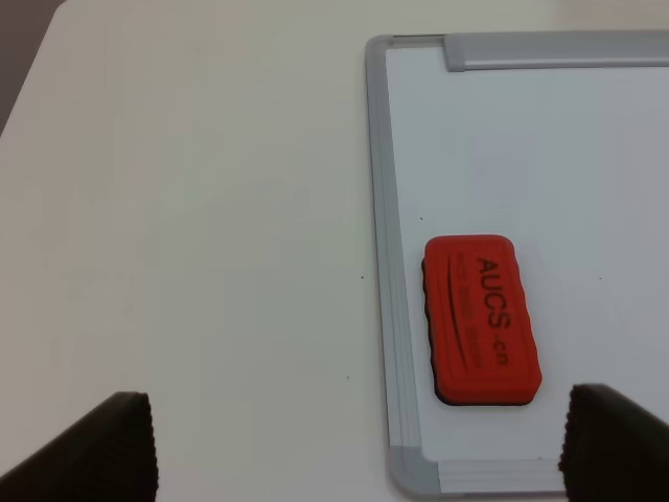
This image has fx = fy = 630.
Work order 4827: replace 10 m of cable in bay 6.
Q1. Where along the depth axis is point (471,210), counting from the camera in centimetres? Leave out the unit.
A1. 44.2

Q2. Give me the range from the camera to point (460,77). I need it in centimetres. Leave out the unit.
A2. 53.3

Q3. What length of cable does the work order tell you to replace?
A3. The work order says to replace 10 m of cable.

Q4. Length of the straight line joining the whiteboard at (544,157) and the eraser at (481,319) in centimetres? Leave out the unit.
A4. 17.6

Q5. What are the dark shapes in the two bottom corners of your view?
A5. Gripper fingers

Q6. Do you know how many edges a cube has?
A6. A cube has twelve edges.

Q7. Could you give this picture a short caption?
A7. Red eraser on a framed board

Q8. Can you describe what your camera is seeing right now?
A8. A small whiteboard with a grey frame lies on a pale, plain surface, and a red eraser with dark lettering rests on it. Two dark, blurry gripper fingers show at the bottom left and bottom right corners.

Q9. Relative to the camera, is the eraser at (481,319) farther off than the whiteboard at (544,157)? Yes or no?
A9. No

